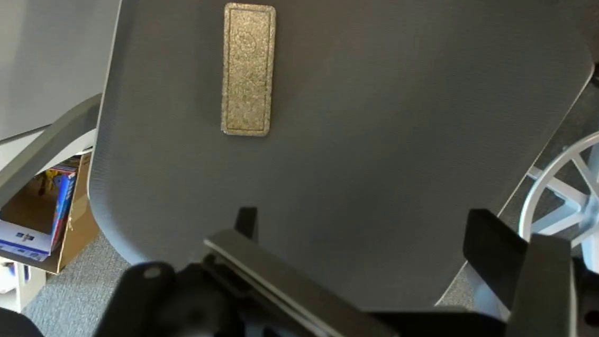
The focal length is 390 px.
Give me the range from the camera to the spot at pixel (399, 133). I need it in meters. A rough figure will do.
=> 0.43 meters.
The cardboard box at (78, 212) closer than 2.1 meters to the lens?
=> Yes.
